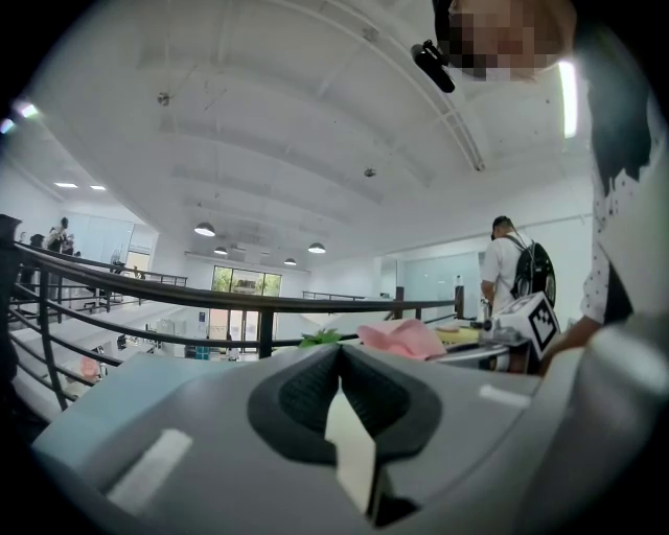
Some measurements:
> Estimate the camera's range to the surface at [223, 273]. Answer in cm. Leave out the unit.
579.8
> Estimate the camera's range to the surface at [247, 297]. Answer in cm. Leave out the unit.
65.8
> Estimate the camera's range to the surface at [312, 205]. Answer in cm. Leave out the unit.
484.7
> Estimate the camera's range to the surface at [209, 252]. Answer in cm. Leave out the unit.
556.1
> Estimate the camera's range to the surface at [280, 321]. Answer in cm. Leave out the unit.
673.5
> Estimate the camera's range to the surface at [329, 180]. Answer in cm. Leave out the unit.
354.3
